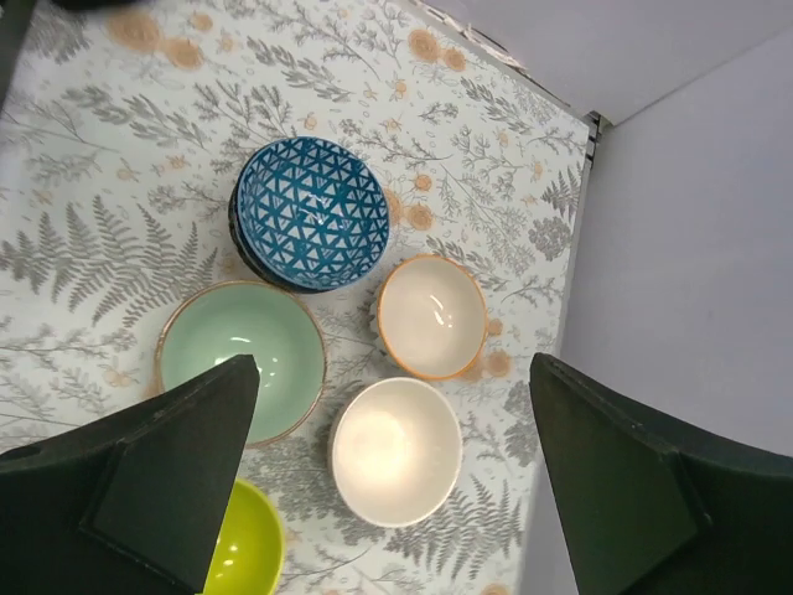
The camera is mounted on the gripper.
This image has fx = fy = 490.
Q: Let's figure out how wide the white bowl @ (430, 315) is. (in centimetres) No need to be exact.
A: 10cm
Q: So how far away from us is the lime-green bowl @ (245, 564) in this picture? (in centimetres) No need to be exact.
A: 36cm
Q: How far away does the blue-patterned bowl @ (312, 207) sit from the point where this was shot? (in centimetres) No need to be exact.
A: 41cm
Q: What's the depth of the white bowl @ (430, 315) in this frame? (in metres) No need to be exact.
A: 0.49m
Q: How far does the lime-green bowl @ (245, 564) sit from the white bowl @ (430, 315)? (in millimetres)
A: 269mm
